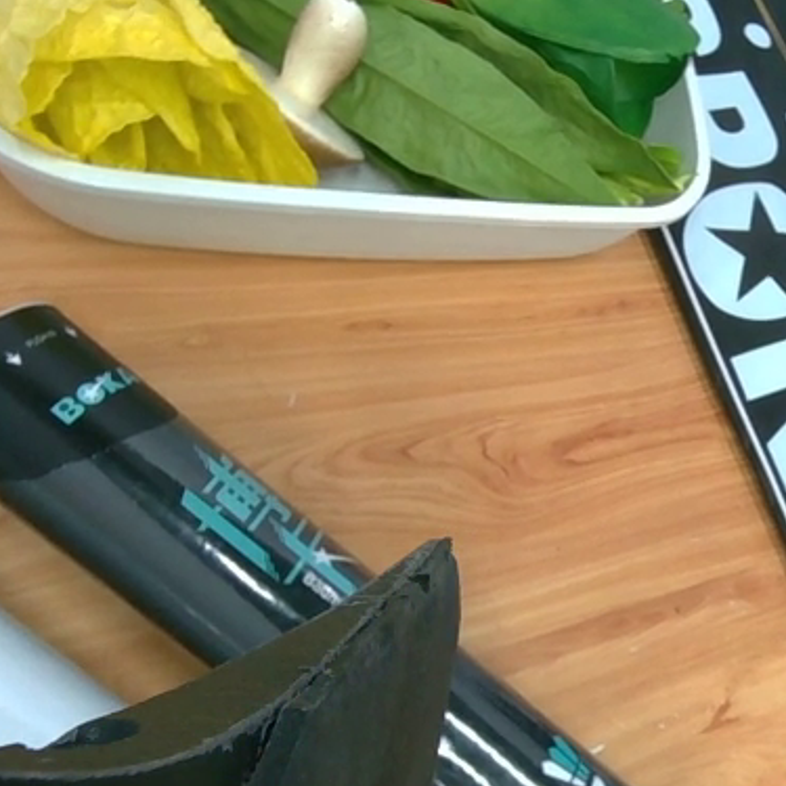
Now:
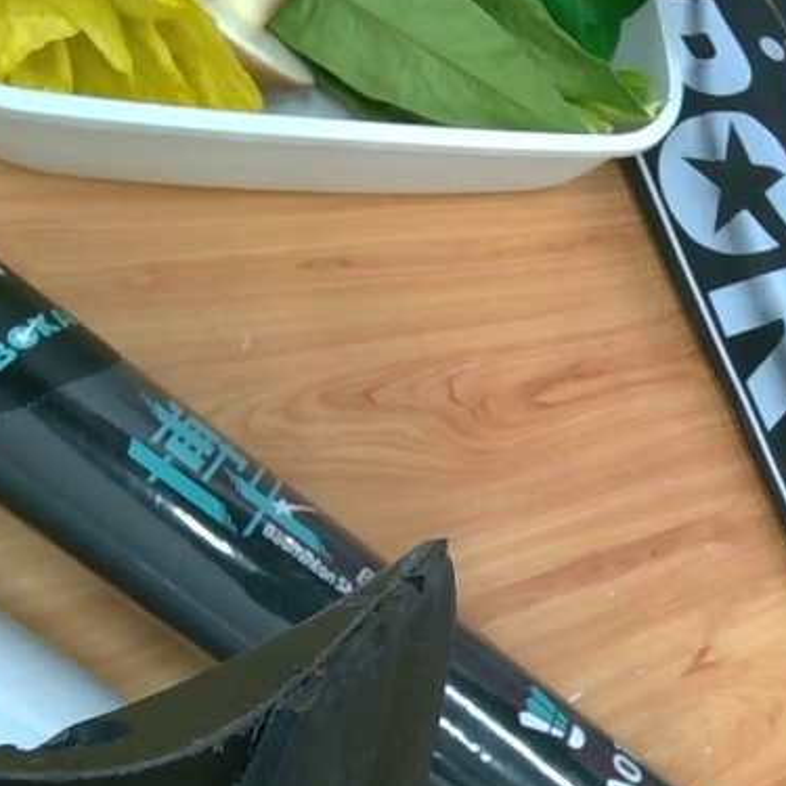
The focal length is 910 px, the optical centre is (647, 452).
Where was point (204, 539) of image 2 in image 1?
[247, 586]
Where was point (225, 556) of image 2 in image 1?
[266, 602]
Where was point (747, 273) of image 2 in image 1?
[769, 338]
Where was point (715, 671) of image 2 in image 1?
[736, 727]
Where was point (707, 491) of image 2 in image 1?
[730, 549]
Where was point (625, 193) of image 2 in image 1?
[654, 261]
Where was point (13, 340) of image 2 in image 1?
[82, 396]
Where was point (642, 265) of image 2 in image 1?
[669, 329]
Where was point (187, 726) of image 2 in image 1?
on the gripper
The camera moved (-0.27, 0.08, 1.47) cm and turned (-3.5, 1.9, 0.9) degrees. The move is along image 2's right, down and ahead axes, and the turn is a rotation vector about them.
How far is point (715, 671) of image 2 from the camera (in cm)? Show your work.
In image 1: (736, 727)
Lens distortion: small
Without the rotation = (736, 727) rotated by (3.5, -1.9, -0.9) degrees = (708, 666)
Disparity in x = 708 - 715 = -7 px, too small to triangulate
Depth by eye ≈ 47.2 cm
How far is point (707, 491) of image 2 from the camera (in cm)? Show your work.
In image 1: (730, 549)
Lens distortion: small
Without the rotation = (730, 549) rotated by (3.5, -1.9, -0.9) degrees = (700, 492)
Disparity in x = 700 - 707 = -7 px, too small to triangulate
Depth by eye ≈ 50.5 cm
